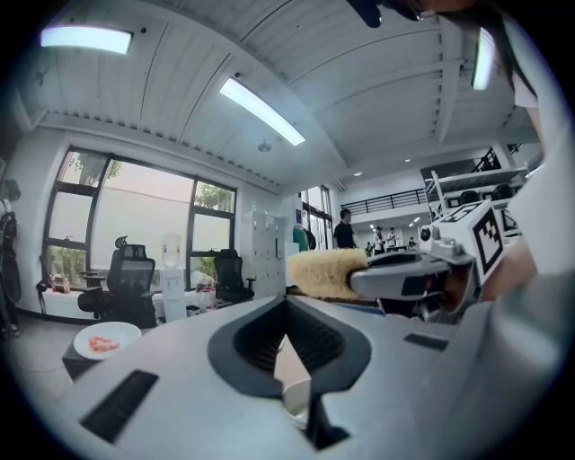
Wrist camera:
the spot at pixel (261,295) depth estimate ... 2.25 m
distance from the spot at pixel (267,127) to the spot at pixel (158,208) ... 2.18 m
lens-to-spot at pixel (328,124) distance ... 1.65 m
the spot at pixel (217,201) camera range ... 2.63 m
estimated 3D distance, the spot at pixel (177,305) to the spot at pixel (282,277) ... 1.91 m
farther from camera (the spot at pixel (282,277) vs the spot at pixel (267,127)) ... the spot at pixel (282,277)
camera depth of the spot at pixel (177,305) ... 1.39 m
